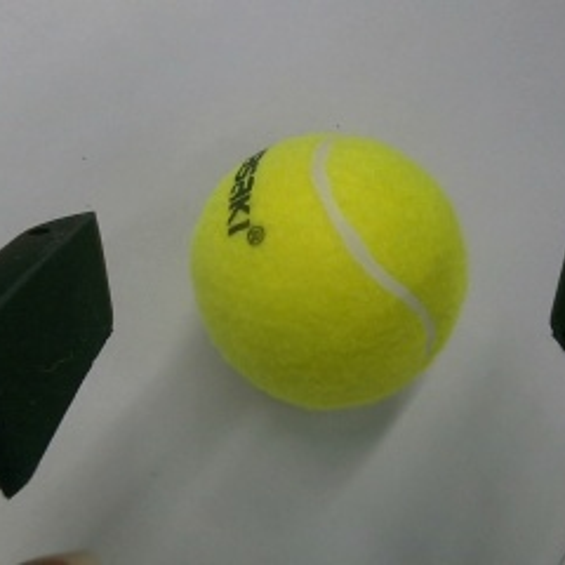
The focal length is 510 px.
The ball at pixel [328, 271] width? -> 58 mm
